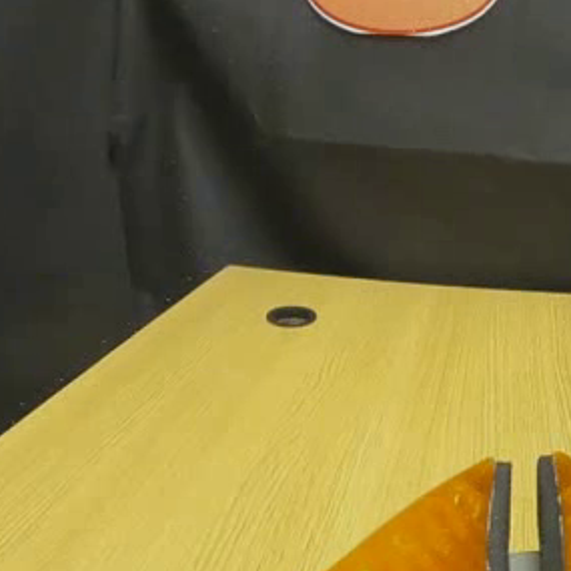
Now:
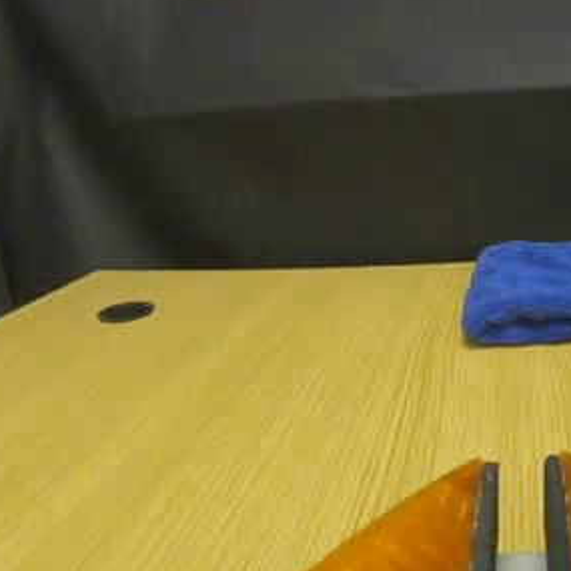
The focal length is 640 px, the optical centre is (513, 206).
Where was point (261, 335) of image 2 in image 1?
[429, 350]
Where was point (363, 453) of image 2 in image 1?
[559, 447]
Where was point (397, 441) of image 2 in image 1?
out of view
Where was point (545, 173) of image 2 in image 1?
out of view
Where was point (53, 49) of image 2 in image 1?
[198, 59]
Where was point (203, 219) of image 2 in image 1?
[337, 233]
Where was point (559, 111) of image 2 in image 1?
out of view
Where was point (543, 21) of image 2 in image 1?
out of view
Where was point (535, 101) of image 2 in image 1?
out of view
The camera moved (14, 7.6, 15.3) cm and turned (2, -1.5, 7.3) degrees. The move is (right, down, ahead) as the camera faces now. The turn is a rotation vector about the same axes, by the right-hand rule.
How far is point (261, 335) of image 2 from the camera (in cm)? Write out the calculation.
Same point in image 1: (429, 350)
Lens distortion: too large to triangulate
Depth ≈ 42.9 cm
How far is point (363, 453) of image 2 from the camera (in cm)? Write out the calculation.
Same point in image 1: (559, 447)
Lens distortion: too large to triangulate
Depth ≈ 27.0 cm
